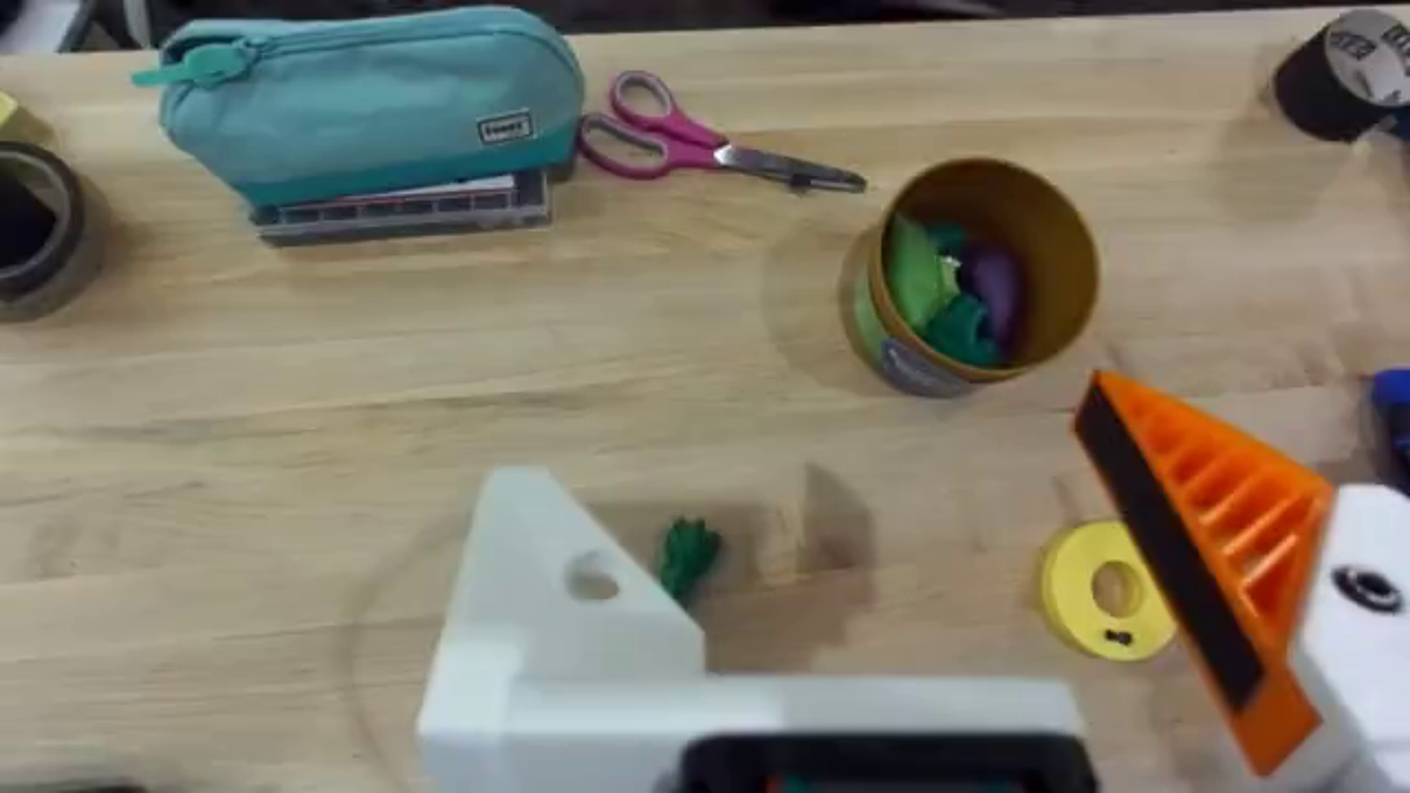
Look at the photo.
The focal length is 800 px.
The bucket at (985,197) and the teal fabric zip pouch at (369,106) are 43 cm apart.
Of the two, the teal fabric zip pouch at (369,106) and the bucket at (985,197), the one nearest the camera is the teal fabric zip pouch.
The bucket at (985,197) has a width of 17 cm.
